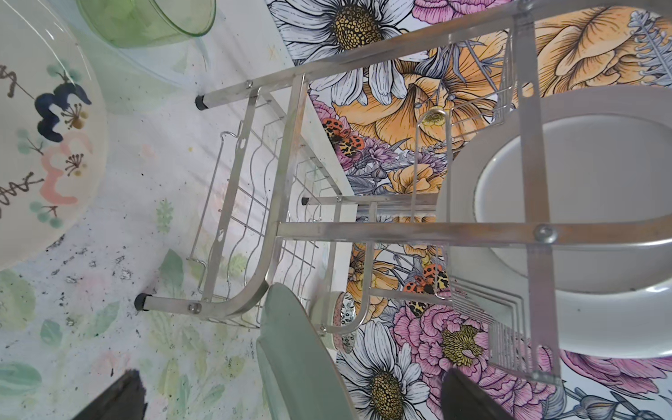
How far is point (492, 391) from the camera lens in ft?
2.49

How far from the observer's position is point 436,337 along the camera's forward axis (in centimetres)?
84.4

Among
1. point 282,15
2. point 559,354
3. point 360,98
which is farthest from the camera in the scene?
point 360,98

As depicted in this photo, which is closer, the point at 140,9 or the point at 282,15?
the point at 140,9

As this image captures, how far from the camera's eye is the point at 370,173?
0.93m

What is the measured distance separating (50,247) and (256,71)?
370 mm

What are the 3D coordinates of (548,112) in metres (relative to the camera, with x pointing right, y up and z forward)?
(0.173, 0.076, 0.281)

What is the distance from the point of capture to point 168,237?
0.31 meters

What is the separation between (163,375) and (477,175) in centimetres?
37.1

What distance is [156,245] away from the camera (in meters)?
0.30

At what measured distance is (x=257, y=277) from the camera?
235mm

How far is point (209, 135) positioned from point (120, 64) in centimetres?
12.4

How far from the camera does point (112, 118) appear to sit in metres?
0.26

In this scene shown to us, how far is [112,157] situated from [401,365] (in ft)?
2.68

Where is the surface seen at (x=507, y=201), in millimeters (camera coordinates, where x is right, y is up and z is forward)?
(143, 6, 283)

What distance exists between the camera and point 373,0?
0.52m

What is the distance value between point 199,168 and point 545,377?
1.177 ft

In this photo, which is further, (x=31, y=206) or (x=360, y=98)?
(x=360, y=98)

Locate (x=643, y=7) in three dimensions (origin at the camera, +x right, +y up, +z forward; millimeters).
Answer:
(187, 116, 219)

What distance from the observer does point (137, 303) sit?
274 millimetres

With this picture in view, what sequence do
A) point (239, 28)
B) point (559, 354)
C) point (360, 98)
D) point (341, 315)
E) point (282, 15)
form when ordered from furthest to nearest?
point (360, 98)
point (341, 315)
point (282, 15)
point (239, 28)
point (559, 354)

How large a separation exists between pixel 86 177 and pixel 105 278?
87 mm
